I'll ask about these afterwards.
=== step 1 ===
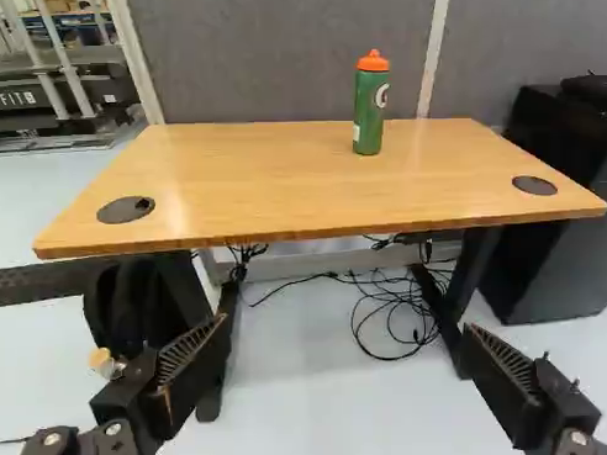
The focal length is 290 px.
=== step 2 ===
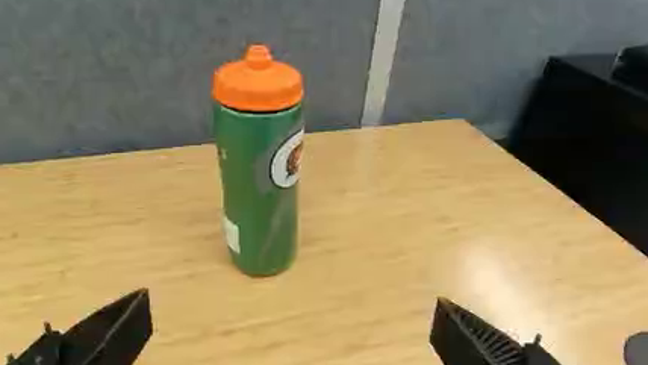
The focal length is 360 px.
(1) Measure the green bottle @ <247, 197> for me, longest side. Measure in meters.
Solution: About 0.212m.
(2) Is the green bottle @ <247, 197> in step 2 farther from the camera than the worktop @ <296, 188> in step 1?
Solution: No.
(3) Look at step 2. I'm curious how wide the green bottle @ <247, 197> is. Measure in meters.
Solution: About 0.067m.
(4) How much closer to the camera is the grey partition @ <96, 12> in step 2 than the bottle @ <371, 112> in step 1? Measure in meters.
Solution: 0.210m.
